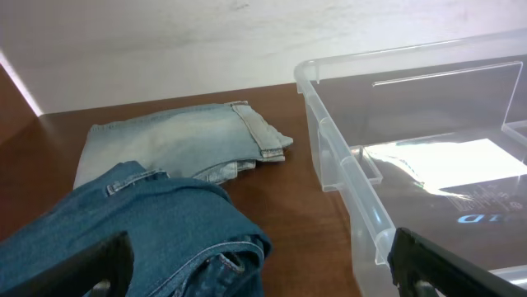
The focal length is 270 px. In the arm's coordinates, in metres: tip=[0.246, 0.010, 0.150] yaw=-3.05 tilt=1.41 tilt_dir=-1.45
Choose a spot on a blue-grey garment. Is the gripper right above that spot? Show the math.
Blue-grey garment: pixel (203, 141)
Going straight down, the gripper lands: below the image
Gap right in the image ≈ -0.104 m
Gap up in the image ≈ 0.263 m
Image right, in the arm's axes = (cos(yaw), sin(yaw)) = (cos(-3.05), sin(-3.05)) = (-0.996, -0.091)
Image up, in the arm's axes = (-sin(yaw), cos(yaw)) = (0.091, -0.996)
Move = gap right × image right + gap up × image up = -0.104 × (-0.996, -0.091) + 0.263 × (0.091, -0.996) = (0.128, -0.252) m
Goal = tip + move = (0.246, 0.010) + (0.128, -0.252) = (0.374, -0.242) m
Length of the move = √(0.128² + (-0.252)²) = 0.283 m
Lined up (within 0.02 m)? 0.283 ≥ 0.02, so no
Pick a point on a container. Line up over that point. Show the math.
Container: pixel (416, 108)
Going straight down, the gripper lands: below the image
Gap right in the image ≈ 0.190 m
Gap up in the image ≈ 0.265 m
Image right, in the arm's axes = (cos(yaw), sin(yaw)) = (cos(-3.05), sin(-3.05)) = (-0.996, -0.091)
Image up, in the arm's axes = (-sin(yaw), cos(yaw)) = (0.091, -0.996)
Move = gap right × image right + gap up × image up = 0.190 × (-0.996, -0.091) + 0.265 × (0.091, -0.996) = (-0.165, -0.281) m
Goal = tip + move = (0.246, 0.010) + (-0.165, -0.281) = (0.081, -0.271) m
Length of the move = √((-0.165)² + (-0.281)²) = 0.326 m
Lined up before moving (within 0.02 m)? 0.326 ≥ 0.02, so no
